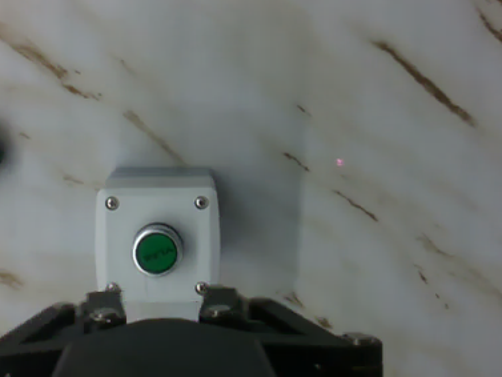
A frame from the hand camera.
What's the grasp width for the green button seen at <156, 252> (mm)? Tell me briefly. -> The green button seen at <156, 252> measures 24 millimetres across.
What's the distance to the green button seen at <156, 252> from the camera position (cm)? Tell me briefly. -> The distance from the camera to the green button seen at <156, 252> is 33.2 centimetres.
